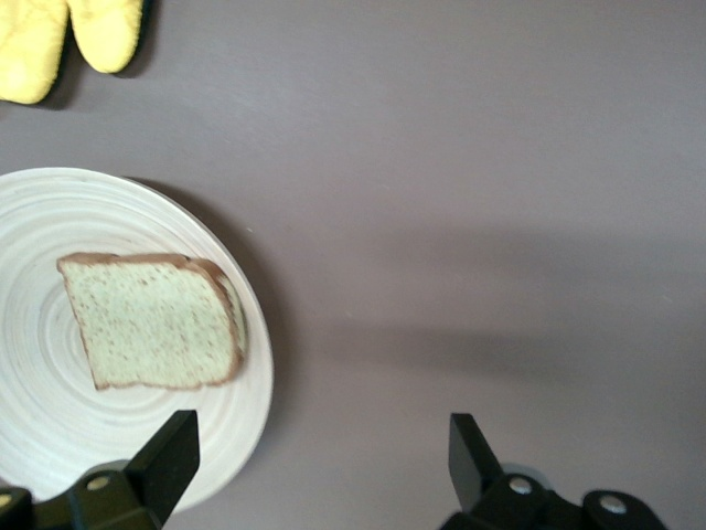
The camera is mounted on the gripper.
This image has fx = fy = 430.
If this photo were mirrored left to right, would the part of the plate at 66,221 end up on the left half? no
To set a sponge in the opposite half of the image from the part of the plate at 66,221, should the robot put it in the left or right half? right
